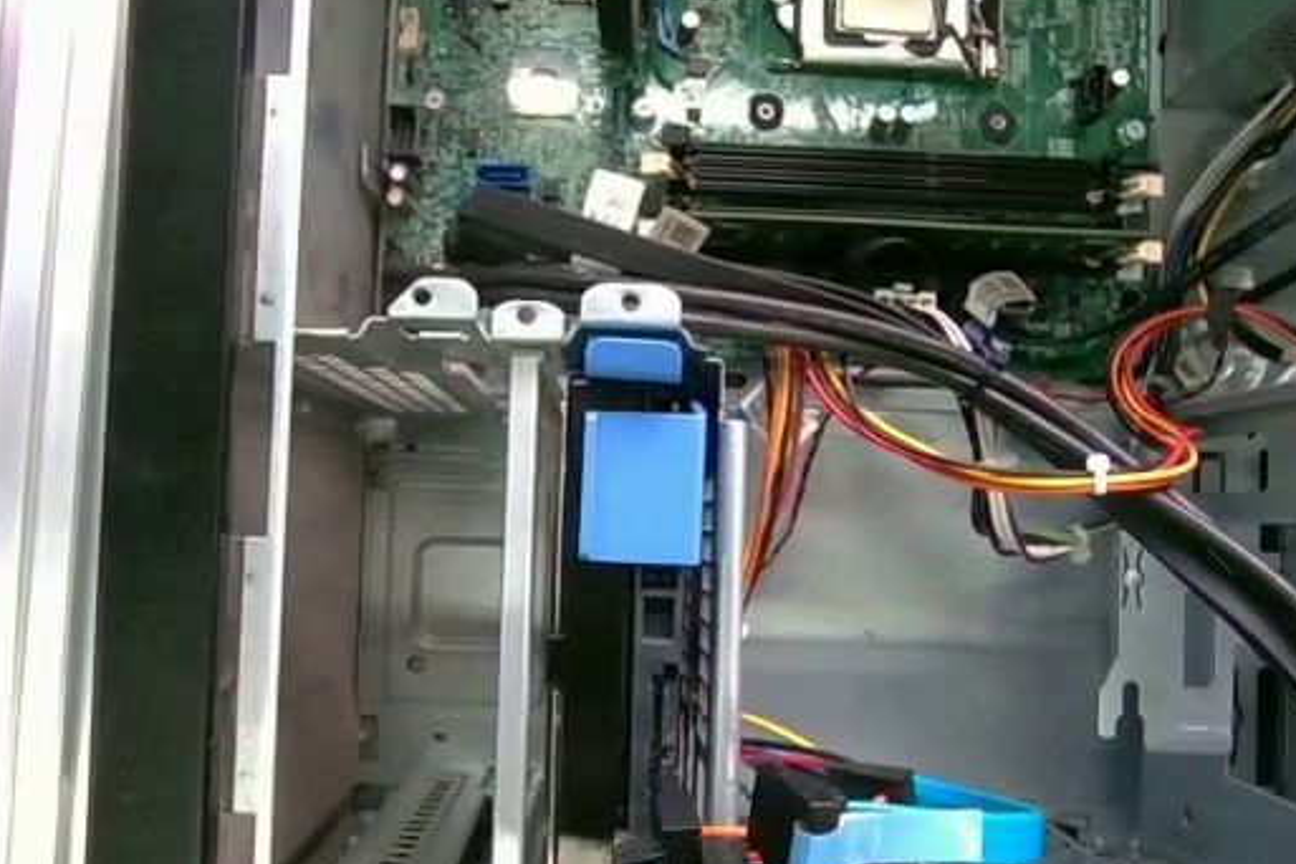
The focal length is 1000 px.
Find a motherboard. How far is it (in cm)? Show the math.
Pixel: (860, 69)
Opposite edges: (390, 98), (1150, 98)
Span in the image = 1150 - 390 = 760 px
Actual span ≈ 24.4 cm
Distance from the camera = focal length × actual span / span in the image = 1000 × 24.4 / 760 = 32.1 cm
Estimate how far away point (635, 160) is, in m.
0.315
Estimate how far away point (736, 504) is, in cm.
18.2
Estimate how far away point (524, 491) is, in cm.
17.5
